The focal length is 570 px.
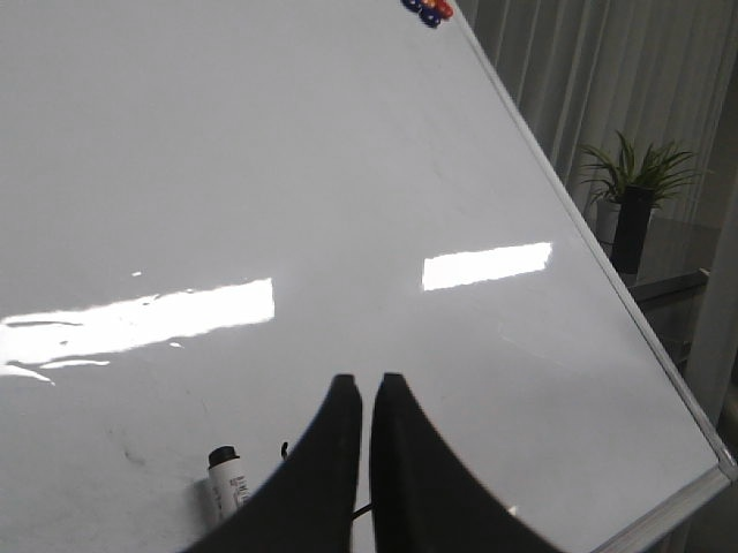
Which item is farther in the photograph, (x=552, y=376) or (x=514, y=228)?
(x=514, y=228)

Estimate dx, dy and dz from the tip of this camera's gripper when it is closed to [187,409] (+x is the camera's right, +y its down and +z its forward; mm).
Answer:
(-98, 51, 191)

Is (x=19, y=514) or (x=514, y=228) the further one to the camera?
(x=514, y=228)

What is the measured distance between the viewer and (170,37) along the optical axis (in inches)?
17.26

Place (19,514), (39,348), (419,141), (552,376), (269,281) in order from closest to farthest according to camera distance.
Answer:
(19,514) → (39,348) → (269,281) → (552,376) → (419,141)

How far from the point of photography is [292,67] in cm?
50.3

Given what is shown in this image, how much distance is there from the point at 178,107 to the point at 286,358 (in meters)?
0.198

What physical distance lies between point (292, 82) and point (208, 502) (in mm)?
340

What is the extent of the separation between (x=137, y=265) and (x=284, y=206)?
0.117m

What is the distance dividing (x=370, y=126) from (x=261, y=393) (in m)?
0.282

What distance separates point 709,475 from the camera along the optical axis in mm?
519

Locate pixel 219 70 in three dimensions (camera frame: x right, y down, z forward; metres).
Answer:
(-0.118, -0.144, 0.449)

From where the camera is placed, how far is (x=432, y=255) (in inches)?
18.89

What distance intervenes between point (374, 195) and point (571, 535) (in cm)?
29.2

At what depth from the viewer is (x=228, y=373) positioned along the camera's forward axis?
0.330 metres

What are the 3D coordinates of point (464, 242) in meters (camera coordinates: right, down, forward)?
(0.085, -0.010, 0.512)

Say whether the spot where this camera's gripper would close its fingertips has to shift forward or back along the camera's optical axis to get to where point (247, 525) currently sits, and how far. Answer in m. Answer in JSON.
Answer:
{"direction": "back", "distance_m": 0.051}

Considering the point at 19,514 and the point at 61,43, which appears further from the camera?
the point at 61,43

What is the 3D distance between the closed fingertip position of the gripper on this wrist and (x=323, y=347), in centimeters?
26.0

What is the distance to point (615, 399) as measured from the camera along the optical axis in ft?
1.682

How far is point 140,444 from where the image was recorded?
28.7cm

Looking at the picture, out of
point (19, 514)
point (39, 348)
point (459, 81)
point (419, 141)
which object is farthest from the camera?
point (459, 81)

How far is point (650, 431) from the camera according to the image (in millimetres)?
514

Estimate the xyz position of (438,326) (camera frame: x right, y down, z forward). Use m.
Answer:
(0.053, 0.057, 0.439)

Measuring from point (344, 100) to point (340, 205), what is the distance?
4.88 inches

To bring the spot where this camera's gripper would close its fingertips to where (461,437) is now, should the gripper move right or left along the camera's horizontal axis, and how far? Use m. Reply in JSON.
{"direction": "right", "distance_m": 0.064}

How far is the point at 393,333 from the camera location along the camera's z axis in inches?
16.17
